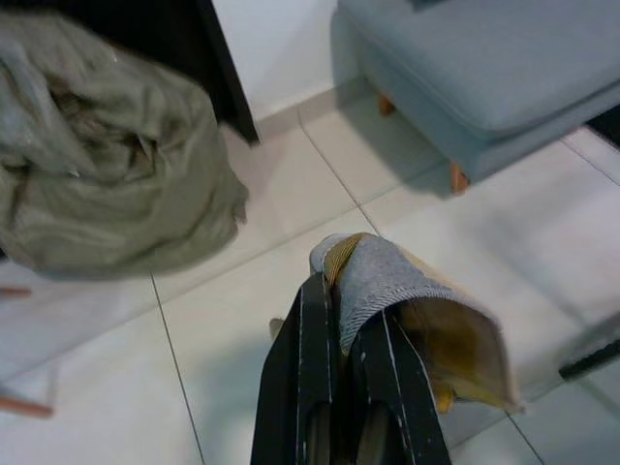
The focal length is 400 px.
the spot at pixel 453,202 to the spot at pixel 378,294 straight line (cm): 99.4
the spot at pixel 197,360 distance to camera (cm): 89.9
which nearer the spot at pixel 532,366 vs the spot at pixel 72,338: spot at pixel 532,366
